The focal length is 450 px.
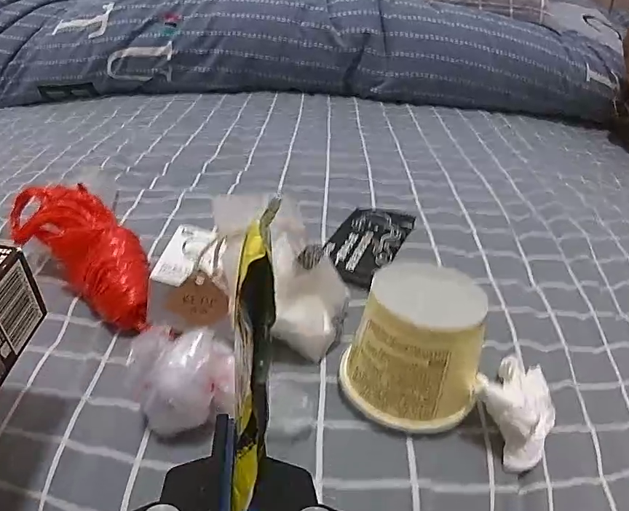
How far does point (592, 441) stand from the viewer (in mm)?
237

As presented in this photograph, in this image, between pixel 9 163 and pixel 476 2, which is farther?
pixel 476 2

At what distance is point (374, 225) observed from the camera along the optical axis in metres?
0.408

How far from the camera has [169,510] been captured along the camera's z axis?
70mm

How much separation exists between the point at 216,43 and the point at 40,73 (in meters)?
0.432

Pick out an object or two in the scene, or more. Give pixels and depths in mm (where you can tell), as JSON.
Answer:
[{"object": "small white box", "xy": [185, 267], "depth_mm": 283}, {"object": "yellow cup", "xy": [413, 346], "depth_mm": 213}, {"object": "white tissue", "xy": [523, 413], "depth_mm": 209}, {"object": "clear plastic wad", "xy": [180, 383]}, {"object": "black packet", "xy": [370, 237], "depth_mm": 390}, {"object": "grey checked bed", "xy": [523, 252], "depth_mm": 407}]

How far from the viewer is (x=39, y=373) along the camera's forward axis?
0.256 m

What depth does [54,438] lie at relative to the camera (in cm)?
21.2

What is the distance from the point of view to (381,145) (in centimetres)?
63.2

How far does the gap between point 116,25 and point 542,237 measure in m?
0.849

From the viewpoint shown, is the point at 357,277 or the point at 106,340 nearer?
the point at 106,340

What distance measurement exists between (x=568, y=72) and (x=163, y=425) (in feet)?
3.197

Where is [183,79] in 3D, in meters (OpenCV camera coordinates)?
(-0.247, -0.358, 0.822)

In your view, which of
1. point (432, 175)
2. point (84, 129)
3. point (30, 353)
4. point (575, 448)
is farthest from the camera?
point (84, 129)

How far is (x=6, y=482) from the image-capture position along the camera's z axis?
0.600 ft

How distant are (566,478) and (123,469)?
259 millimetres

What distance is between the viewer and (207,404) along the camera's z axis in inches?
8.36

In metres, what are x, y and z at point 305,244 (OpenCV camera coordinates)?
(-0.006, -0.007, 0.297)
